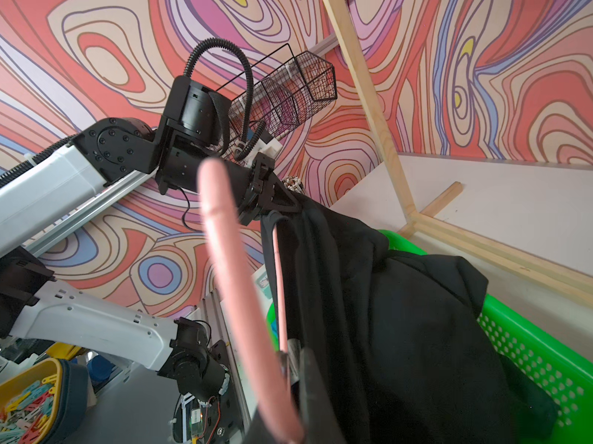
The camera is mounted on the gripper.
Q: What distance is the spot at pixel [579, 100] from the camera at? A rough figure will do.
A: roughly 43 centimeters
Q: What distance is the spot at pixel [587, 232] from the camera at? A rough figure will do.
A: roughly 37 centimeters
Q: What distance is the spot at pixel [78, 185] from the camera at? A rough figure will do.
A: roughly 28 centimeters
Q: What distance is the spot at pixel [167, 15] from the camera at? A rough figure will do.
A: roughly 55 centimeters
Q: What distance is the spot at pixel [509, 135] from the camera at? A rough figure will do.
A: roughly 55 centimeters
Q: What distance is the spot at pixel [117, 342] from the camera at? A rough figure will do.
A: roughly 38 centimeters
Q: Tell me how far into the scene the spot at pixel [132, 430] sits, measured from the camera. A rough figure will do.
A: roughly 52 centimeters
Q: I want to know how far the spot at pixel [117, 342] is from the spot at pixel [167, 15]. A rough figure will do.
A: roughly 63 centimeters
